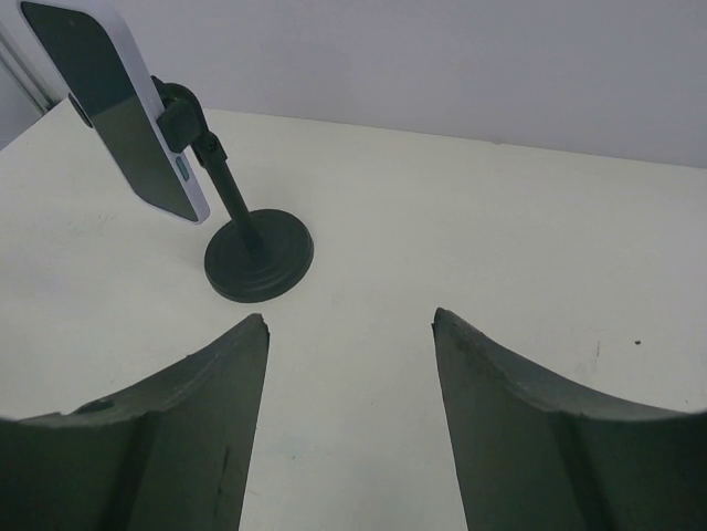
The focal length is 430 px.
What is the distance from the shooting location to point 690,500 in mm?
41

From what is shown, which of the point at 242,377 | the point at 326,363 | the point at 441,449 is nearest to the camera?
the point at 242,377

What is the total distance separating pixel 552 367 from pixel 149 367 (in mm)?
348

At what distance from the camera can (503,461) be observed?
83 millimetres

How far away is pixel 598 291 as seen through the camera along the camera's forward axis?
0.379 meters

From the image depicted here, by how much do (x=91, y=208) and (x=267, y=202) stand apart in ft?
0.761

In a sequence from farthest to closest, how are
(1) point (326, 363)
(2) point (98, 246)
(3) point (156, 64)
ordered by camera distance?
1. (3) point (156, 64)
2. (2) point (98, 246)
3. (1) point (326, 363)

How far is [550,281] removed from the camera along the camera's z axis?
39.1 centimetres

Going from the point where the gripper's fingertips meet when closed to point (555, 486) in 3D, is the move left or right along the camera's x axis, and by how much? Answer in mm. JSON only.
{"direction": "right", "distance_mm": 31}

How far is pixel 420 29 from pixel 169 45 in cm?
35.0

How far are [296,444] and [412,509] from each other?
97mm

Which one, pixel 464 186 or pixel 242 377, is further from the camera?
pixel 464 186

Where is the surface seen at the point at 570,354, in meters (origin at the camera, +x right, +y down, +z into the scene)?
(0.176, 0.067, 0.348)

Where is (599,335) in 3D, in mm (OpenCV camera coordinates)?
(203, 53, 355)

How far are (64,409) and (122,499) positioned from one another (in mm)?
393

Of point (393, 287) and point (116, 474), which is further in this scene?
point (393, 287)

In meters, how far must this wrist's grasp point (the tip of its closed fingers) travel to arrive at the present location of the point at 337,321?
0.247

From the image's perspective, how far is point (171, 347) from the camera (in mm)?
398

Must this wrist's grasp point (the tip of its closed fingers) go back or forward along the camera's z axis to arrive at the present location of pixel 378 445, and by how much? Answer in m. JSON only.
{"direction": "forward", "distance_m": 0.175}

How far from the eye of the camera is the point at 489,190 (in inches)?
18.44

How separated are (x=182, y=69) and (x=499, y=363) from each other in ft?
2.133

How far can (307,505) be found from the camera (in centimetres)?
30.6

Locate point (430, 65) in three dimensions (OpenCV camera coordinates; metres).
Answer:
(0.083, -0.226, 0.472)

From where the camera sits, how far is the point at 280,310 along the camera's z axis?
0.408 m

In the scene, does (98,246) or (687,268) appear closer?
(687,268)

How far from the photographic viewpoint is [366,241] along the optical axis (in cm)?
44.7

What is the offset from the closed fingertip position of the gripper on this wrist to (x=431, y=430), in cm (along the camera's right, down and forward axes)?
(6.0, 10.3, 17.7)
